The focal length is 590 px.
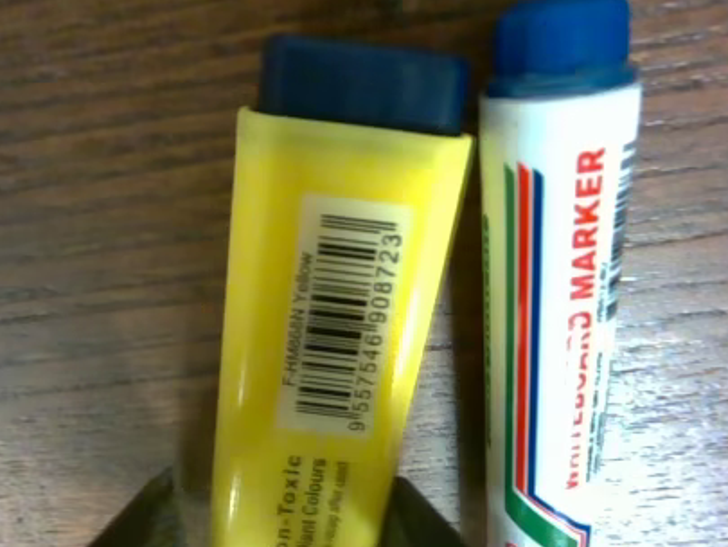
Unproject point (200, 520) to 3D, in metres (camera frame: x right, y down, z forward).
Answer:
(-0.029, 0.044, 0.100)

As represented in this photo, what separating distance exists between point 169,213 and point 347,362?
32 mm

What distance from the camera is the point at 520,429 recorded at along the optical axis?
0.256 ft

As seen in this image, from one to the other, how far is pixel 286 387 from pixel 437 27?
0.05m

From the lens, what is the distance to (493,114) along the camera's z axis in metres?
0.07

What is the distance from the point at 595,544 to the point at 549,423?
45 mm

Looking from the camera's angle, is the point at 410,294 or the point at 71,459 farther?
the point at 71,459

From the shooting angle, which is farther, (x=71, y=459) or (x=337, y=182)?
(x=71, y=459)

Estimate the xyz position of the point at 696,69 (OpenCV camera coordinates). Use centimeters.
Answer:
(4.0, -2.5, 7.8)

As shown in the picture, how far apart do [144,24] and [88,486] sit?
76 mm

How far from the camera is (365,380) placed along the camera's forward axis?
7.1 centimetres

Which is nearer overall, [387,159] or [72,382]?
[387,159]

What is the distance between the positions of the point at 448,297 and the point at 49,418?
67 mm

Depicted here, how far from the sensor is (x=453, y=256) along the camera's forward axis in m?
0.08

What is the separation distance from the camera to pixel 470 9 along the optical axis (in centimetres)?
7.2

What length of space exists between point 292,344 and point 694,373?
63 millimetres

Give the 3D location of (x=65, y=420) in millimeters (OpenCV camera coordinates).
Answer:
(-49, 24, 90)

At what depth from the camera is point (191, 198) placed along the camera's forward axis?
0.08m

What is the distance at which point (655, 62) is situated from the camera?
3.02 inches

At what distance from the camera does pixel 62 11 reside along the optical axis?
0.07m

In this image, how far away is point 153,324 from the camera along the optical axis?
0.08 metres
